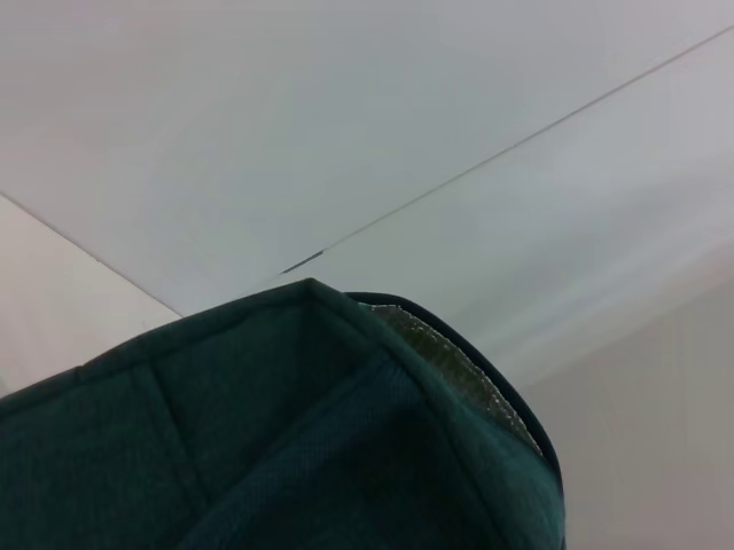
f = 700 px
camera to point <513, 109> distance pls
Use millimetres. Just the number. 571
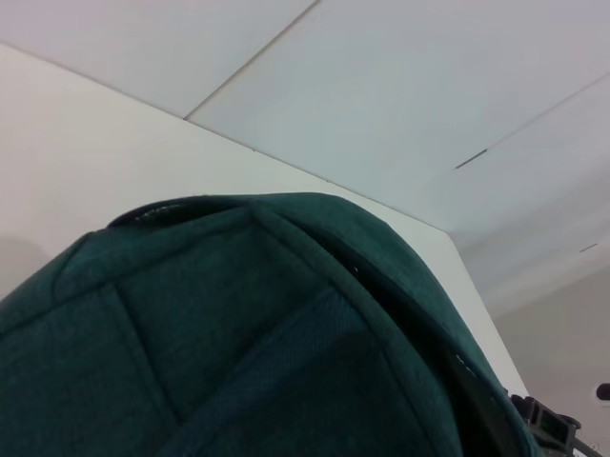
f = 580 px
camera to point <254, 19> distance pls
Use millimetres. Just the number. 414
